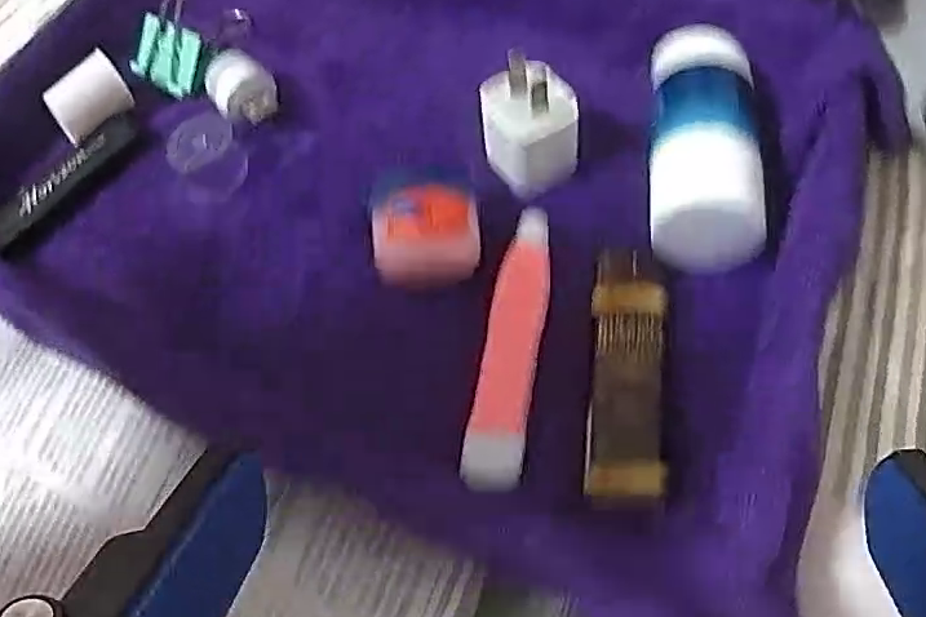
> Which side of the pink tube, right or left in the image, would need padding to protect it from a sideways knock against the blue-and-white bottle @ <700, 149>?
Right.
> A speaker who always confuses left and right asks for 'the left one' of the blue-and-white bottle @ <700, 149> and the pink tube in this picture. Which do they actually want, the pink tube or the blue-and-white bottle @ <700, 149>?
The blue-and-white bottle.
